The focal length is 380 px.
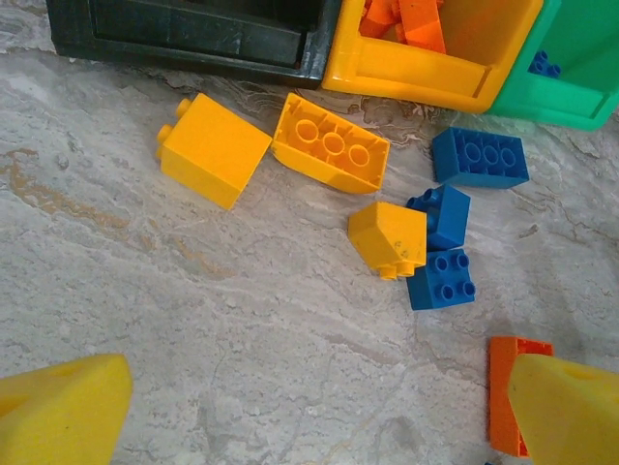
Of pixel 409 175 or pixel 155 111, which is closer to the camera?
pixel 155 111

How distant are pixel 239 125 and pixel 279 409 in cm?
13.5

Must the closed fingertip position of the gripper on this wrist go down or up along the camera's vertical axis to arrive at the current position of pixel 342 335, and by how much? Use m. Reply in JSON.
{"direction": "down", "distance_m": 0.020}

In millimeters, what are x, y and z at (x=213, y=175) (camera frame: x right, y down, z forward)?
(-44, -25, 165)

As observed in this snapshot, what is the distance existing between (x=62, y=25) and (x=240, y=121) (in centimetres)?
7.7

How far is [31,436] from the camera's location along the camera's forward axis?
6.3cm

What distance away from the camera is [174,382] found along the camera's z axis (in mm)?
167

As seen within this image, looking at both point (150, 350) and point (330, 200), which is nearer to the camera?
point (150, 350)

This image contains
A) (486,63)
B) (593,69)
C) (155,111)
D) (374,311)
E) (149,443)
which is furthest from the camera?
(593,69)

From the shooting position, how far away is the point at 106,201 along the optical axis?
0.17 metres

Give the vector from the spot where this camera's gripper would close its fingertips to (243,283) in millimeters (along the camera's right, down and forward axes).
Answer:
(-37, -10, 96)

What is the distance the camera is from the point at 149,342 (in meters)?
0.17

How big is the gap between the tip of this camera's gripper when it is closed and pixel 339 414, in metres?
0.12

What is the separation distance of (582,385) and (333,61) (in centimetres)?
17.3

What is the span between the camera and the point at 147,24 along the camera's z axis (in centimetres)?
16.0

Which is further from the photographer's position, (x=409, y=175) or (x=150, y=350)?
(x=409, y=175)

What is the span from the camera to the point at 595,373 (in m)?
0.08

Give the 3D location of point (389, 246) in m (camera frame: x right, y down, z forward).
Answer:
(0.038, 0.007, 0.193)

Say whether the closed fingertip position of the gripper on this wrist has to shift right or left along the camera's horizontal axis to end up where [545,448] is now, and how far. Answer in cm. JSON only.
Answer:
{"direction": "right", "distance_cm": 4.8}

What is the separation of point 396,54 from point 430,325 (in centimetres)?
15.6

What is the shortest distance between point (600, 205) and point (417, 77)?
0.740ft

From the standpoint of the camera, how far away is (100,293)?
0.537 ft

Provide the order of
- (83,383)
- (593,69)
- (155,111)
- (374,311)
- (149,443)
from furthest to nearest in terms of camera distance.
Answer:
(593,69), (374,311), (155,111), (149,443), (83,383)

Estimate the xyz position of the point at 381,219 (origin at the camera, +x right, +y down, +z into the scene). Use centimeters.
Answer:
(3.4, -0.7, 19.3)

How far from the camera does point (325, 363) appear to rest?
196 mm

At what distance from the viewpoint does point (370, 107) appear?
0.814ft

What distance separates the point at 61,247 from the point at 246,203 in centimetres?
8.5
